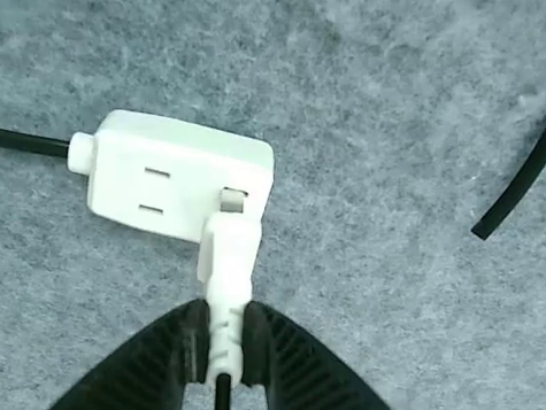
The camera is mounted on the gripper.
Relative to the camera, the spot at pixel (x=270, y=74) sits at a depth of 6.2 inches.
Measured from the camera, the white plug near (x=228, y=253) is 5.3 inches away.
From the lens, the outlet block near (x=174, y=173) is about 6.0 inches away.
Seen from the camera, of the spot at pixel (x=479, y=70) and the spot at pixel (x=68, y=384) the further one is the spot at pixel (x=68, y=384).
The range from the camera to the spot at pixel (x=178, y=75) is 6.3 inches.
In camera coordinates, the spot at pixel (x=529, y=97) has a depth of 6.1 inches.
From where the picture was taken, the spot at pixel (x=143, y=281) is about 7.6 inches away.
